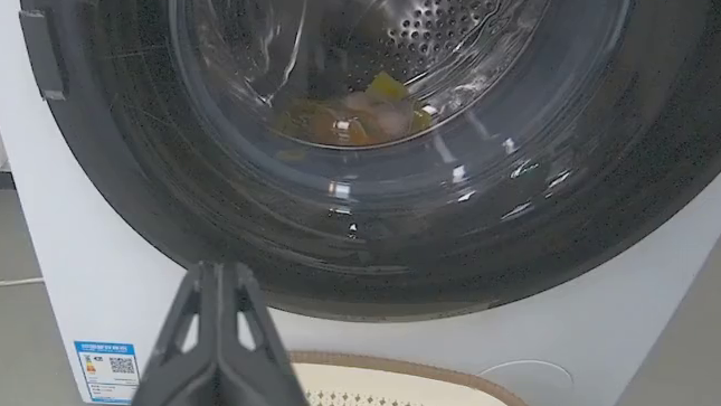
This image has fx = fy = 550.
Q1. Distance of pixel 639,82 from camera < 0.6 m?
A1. Yes

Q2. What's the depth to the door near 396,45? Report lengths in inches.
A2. 17.9 in

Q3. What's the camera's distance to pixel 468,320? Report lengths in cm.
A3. 56.8 cm

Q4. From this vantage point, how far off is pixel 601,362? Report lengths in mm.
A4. 618 mm

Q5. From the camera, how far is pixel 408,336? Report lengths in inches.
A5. 22.6 in

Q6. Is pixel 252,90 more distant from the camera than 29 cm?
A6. Yes

